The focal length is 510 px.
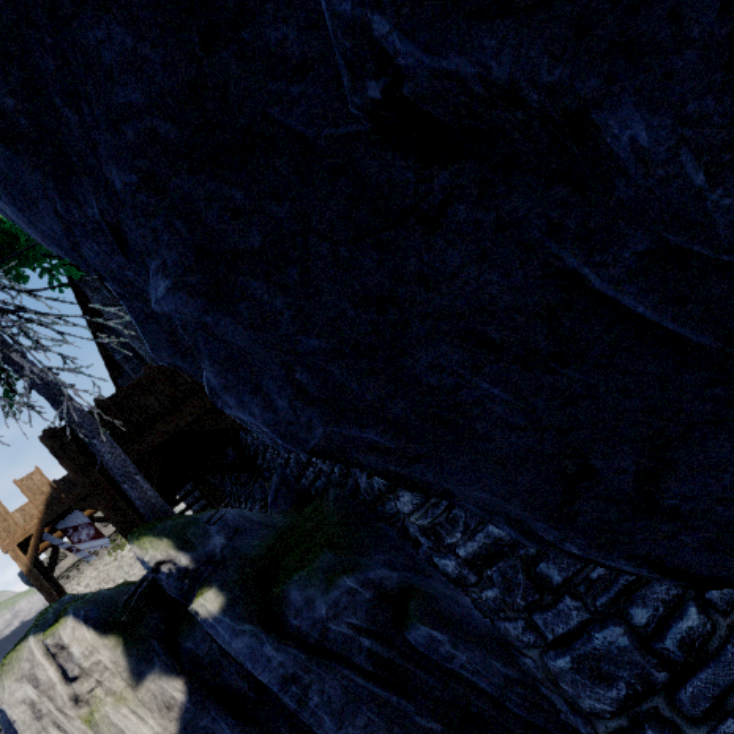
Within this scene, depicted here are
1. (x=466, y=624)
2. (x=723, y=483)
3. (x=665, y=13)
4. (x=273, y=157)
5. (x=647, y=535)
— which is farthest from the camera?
(x=466, y=624)

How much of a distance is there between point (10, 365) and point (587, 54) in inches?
310

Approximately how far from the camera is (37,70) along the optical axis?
6.25ft

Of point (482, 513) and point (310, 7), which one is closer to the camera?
point (310, 7)

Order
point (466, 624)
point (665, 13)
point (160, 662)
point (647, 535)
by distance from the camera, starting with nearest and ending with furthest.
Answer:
1. point (665, 13)
2. point (647, 535)
3. point (466, 624)
4. point (160, 662)

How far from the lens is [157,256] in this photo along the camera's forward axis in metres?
2.04

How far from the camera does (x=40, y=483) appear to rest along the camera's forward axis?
2419 centimetres

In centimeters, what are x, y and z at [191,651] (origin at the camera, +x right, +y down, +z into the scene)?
(-180, 294, 535)

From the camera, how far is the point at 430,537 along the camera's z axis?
14.0ft

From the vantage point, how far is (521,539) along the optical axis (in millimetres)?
2703

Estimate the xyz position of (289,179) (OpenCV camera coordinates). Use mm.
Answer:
(-244, -604, 1639)

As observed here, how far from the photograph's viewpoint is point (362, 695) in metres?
4.25

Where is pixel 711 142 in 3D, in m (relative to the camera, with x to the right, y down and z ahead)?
(0.66, -0.43, 0.92)

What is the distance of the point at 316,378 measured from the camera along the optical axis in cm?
211

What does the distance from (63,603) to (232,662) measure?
9.05ft

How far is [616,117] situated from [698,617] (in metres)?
3.35

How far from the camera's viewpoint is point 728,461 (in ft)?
5.64

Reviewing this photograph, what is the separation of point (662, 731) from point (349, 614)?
8.20 ft

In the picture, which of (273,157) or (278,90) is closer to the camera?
(278,90)

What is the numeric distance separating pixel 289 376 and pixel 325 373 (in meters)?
0.22

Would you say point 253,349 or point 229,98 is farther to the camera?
point 253,349

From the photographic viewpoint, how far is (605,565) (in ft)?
8.83

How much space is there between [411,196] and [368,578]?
4227 millimetres
